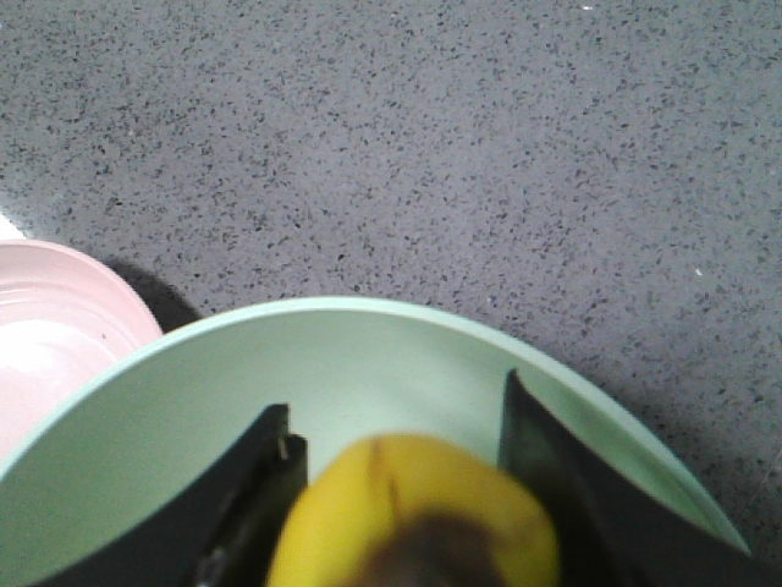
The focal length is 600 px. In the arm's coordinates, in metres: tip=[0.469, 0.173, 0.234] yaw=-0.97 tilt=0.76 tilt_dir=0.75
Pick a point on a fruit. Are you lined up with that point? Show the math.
Fruit: at (416, 515)
Spot straight below the gripper: (402, 444)
Error right in the image ≈ 0.007 m
Error up in the image ≈ -0.013 m
Image right, in the arm's axes = (cos(yaw), sin(yaw)) = (cos(-0.97), sin(-0.97)) = (0.565, -0.825)
Image up, in the arm's axes = (-sin(yaw), cos(yaw)) = (0.825, 0.565)
Move = error right * image right + error up * image up = 0.007 * (0.565, -0.825) + (-0.013) * (0.825, 0.565) = (-0.007, -0.013) m
Goal = tip + move = (0.469, 0.173) + (-0.007, -0.013) = (0.462, 0.160) m
Length of the move = sqrt((-0.007)^2 + (-0.013)^2) = 0.015 m
Lined up (within 0.02 m)? 0.015 < 0.02, so yes
